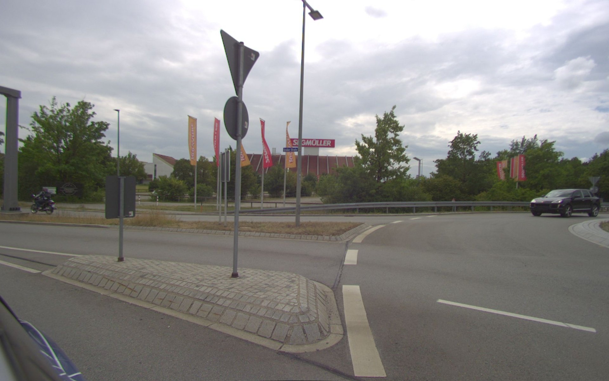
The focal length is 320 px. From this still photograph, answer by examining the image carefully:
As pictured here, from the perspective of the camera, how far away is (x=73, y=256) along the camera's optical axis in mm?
7428

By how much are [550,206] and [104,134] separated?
128ft

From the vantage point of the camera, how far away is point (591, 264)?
6339 millimetres

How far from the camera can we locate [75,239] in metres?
10.0

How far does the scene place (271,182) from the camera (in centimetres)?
7281

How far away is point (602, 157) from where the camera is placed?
5522 centimetres

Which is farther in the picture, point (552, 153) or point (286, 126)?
point (552, 153)

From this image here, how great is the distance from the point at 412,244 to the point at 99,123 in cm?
3465

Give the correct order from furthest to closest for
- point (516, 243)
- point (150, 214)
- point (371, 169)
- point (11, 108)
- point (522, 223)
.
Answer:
point (371, 169)
point (150, 214)
point (11, 108)
point (522, 223)
point (516, 243)

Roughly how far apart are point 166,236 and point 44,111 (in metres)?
31.4

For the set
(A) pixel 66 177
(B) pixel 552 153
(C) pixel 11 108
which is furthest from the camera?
(B) pixel 552 153

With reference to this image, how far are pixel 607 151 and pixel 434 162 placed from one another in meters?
48.5

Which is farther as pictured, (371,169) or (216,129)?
(371,169)

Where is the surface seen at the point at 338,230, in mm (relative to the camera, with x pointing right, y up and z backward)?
(1302, -1313, -10510)

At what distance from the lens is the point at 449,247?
8.29 m

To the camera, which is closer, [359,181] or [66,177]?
[359,181]

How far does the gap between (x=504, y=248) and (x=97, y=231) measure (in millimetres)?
13240

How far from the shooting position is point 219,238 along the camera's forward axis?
31.5 ft

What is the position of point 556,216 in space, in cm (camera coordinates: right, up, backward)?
(1691, -171, -2084)

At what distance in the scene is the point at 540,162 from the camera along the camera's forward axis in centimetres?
4950

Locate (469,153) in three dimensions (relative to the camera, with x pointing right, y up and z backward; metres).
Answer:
(21.21, 4.32, -39.45)

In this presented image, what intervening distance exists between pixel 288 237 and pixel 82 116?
3192 centimetres

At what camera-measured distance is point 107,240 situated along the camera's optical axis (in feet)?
31.5
